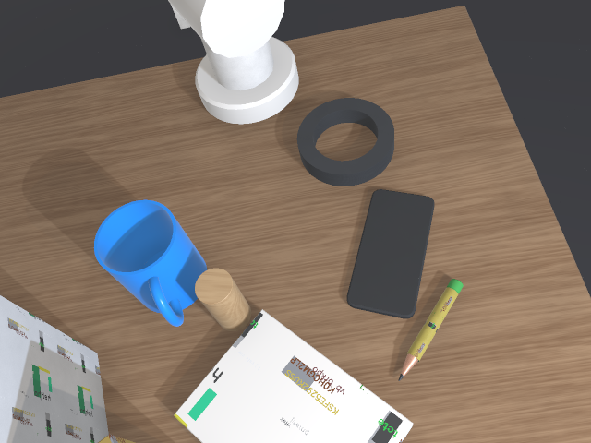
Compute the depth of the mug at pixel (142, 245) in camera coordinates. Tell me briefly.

I'd say 56.7 cm.

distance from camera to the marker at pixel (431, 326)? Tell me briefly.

It's about 49.5 cm away.

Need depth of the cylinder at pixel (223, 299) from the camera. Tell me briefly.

Approximately 47.0 cm.

